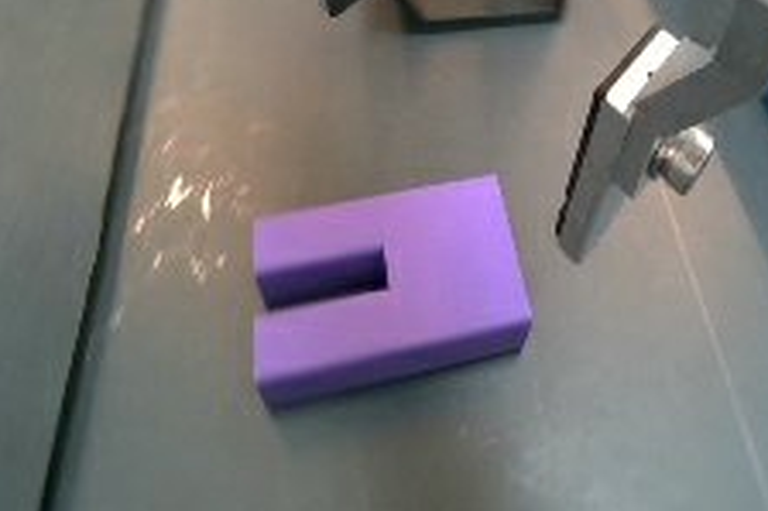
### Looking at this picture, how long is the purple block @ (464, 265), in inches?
Roughly 4.0 in at its longest.

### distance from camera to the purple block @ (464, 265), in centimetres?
Maybe 20.6 cm.

